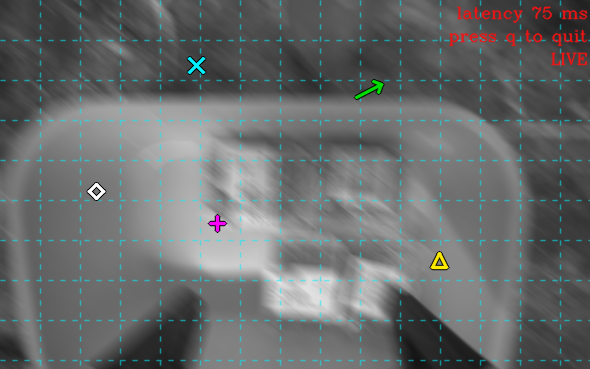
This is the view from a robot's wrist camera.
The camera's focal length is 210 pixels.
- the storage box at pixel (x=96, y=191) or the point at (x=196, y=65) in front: The storage box at pixel (x=96, y=191).
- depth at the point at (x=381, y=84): 0.151 meters.
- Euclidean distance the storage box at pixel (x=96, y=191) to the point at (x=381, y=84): 0.204 meters.
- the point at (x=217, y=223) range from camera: 0.137 meters.
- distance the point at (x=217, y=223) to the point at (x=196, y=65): 0.110 meters.
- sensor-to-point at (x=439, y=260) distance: 0.134 meters.
